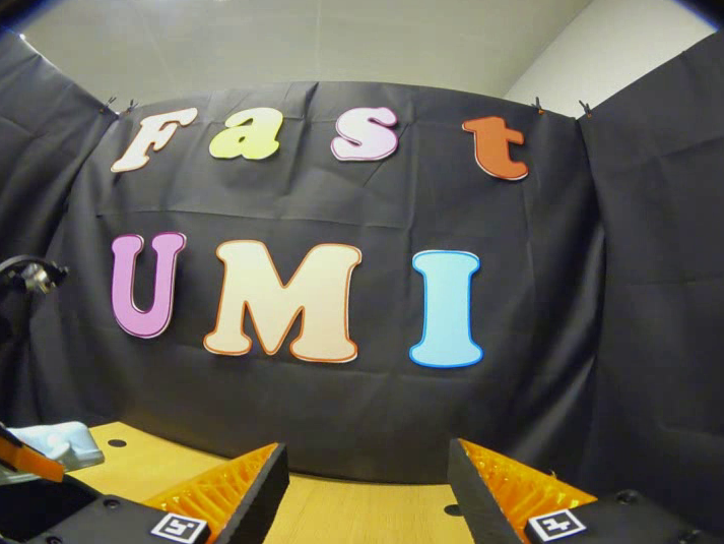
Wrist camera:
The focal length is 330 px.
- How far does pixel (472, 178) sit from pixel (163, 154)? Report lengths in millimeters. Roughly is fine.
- 986 mm.
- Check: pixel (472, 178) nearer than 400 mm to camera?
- No.
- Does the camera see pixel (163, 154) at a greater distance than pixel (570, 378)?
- Yes.
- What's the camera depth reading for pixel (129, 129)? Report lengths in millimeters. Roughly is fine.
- 935 mm.
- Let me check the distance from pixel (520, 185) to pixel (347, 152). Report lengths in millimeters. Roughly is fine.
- 521 mm.
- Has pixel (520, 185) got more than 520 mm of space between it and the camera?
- Yes.
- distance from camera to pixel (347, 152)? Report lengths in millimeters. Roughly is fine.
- 900 mm.
